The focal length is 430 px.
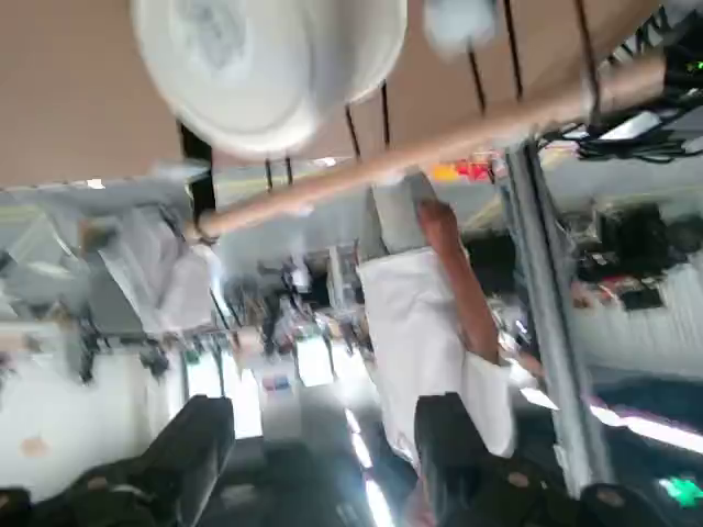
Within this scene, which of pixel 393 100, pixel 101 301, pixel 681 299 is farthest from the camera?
pixel 681 299

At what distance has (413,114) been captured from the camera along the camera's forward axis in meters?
0.508

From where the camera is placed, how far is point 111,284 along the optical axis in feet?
5.448

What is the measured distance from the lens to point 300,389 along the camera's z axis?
563.6 centimetres

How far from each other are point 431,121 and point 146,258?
1330mm

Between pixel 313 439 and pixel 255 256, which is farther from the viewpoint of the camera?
pixel 313 439

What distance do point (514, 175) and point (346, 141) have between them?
259 mm

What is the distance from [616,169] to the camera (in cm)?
307.3

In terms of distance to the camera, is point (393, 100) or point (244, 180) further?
point (244, 180)

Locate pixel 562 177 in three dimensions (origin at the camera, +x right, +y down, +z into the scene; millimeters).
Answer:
(1522, -665, 3092)

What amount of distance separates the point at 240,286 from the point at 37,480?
3.243 meters

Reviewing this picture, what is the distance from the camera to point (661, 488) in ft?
11.916

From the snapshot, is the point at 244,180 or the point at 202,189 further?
the point at 244,180

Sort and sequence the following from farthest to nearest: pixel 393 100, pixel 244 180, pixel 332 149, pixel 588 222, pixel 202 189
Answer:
pixel 588 222 → pixel 244 180 → pixel 332 149 → pixel 393 100 → pixel 202 189

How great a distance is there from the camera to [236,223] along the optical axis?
248 millimetres

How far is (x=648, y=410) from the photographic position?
18.257 ft

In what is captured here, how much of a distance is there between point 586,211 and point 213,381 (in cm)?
516.2

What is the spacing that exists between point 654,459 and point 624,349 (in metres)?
1.402

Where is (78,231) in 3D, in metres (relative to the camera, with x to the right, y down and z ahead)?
(-1.058, -0.142, 1.614)

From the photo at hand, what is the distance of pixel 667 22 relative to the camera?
0.394 m

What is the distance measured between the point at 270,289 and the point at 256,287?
0.673 feet

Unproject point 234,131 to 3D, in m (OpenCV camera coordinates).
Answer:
(-0.050, -0.057, 0.175)

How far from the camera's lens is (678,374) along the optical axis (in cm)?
521.4
